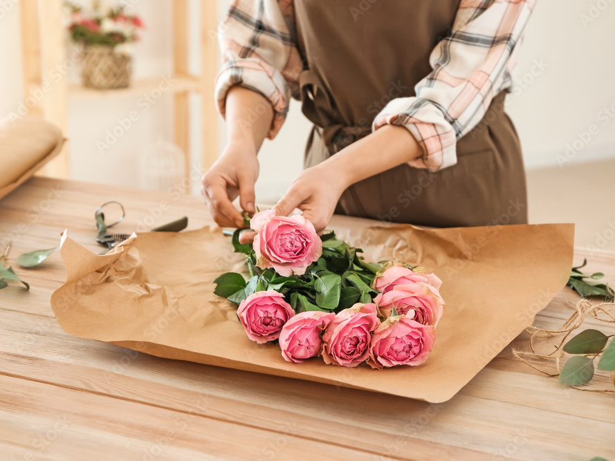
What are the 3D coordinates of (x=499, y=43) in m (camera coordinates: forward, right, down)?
(1.01, 0.32, -0.31)

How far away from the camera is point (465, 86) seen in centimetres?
99

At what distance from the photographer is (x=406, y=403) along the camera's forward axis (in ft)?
2.04

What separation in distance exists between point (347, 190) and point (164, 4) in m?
2.18

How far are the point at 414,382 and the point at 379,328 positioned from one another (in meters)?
0.06

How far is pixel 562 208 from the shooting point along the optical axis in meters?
3.70

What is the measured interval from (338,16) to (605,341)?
717 mm

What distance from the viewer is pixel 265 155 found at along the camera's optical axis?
3477 mm

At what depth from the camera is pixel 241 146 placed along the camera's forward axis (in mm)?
1044

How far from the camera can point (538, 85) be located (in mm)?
4082

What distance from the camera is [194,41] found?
3.13 meters

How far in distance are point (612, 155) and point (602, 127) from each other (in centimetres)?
25

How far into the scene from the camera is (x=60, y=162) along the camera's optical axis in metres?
2.40

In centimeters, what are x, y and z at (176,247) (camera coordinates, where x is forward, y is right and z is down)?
(96, -21, 3)

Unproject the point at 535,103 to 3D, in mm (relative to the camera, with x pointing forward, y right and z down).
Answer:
(4121, 1565, -873)

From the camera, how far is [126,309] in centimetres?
75

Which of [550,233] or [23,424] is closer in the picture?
[23,424]

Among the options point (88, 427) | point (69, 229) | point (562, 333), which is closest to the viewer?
point (88, 427)

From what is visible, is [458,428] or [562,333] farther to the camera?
[562,333]

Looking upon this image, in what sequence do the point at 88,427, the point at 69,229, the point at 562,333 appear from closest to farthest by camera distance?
the point at 88,427
the point at 562,333
the point at 69,229

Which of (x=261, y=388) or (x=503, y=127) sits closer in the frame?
(x=261, y=388)

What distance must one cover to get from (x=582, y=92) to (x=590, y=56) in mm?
243

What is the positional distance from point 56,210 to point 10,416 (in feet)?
2.08
